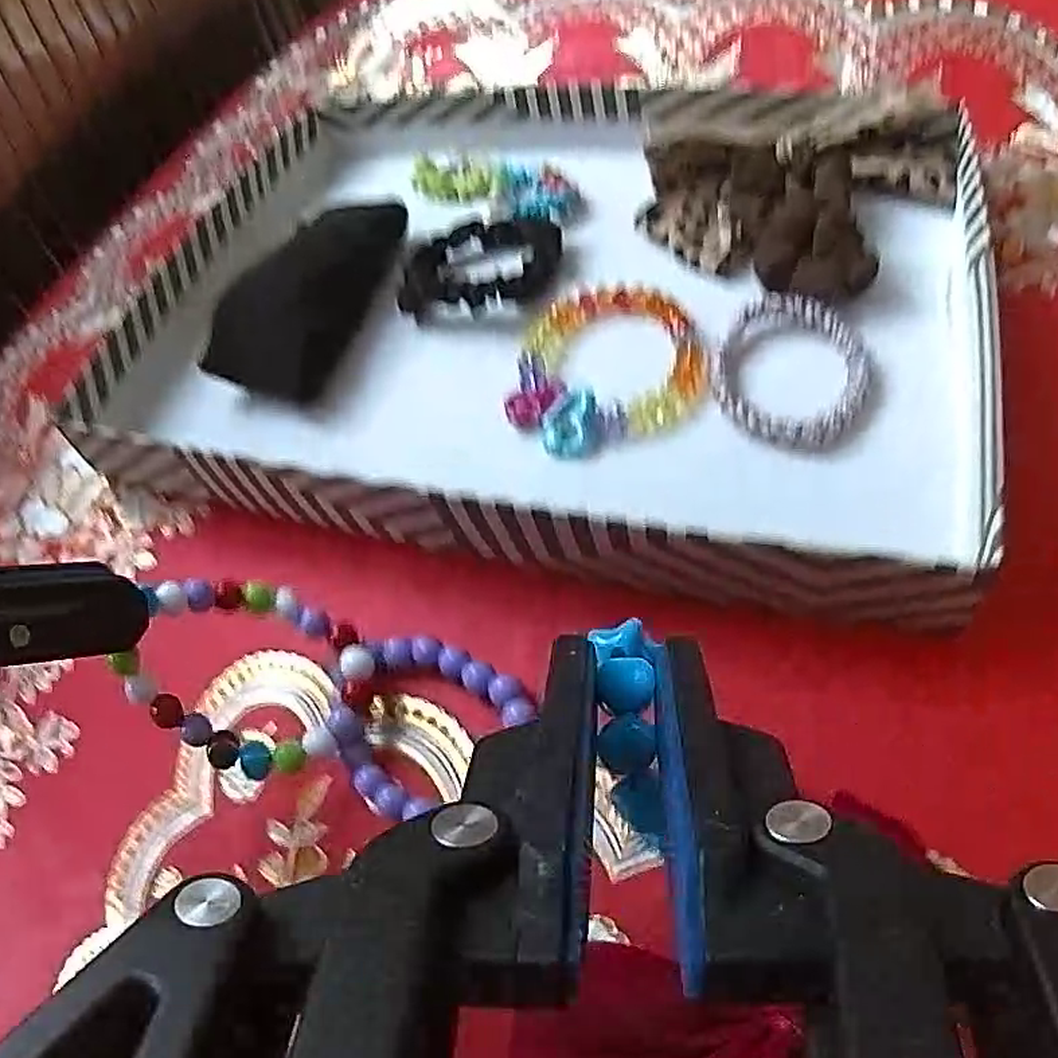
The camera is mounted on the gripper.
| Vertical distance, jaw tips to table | 8.5 cm |
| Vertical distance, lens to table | 20.8 cm |
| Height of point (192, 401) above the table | 0.0 cm |
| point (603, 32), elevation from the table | 1.8 cm |
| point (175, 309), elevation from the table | 1.9 cm |
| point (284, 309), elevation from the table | 3.2 cm |
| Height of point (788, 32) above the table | 2.1 cm |
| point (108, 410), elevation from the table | 1.9 cm |
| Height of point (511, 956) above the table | 13.3 cm |
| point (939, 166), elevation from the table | 1.6 cm |
